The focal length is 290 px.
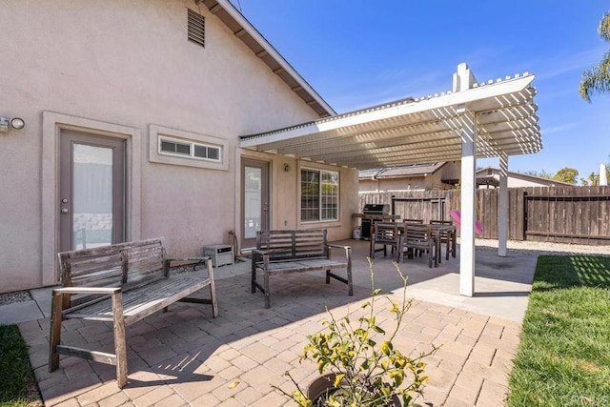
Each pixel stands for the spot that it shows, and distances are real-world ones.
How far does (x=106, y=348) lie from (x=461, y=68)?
17.2 ft

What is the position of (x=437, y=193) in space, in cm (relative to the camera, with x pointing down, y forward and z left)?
(-46, 1291, -579)

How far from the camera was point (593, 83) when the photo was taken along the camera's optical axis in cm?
1191

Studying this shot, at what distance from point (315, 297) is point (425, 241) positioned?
3.39m

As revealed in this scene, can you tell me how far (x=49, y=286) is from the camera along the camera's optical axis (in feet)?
14.7

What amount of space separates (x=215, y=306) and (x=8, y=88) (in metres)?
4.31

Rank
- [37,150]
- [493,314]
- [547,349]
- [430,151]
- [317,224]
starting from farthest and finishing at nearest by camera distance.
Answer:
[317,224] → [430,151] → [37,150] → [493,314] → [547,349]

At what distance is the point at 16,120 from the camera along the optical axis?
4129 millimetres

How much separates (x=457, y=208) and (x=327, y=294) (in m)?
9.89

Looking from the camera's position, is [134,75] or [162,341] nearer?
[162,341]

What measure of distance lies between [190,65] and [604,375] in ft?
24.7

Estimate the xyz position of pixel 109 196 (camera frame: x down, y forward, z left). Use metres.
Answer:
(-0.12, 5.16, 3.44)

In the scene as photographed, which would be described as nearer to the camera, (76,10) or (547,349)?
(547,349)

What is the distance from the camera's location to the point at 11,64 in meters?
4.18

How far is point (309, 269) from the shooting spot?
13.1 feet

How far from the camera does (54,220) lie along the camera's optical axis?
14.7ft

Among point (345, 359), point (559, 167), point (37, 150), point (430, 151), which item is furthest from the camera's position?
point (559, 167)

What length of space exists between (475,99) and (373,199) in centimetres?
1105

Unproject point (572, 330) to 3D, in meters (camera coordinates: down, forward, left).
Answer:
(1.27, 2.95, -2.68)

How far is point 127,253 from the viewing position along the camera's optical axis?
3066mm

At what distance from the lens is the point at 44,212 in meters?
4.37

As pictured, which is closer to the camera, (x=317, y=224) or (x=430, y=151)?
(x=430, y=151)

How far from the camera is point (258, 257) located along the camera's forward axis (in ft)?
14.2
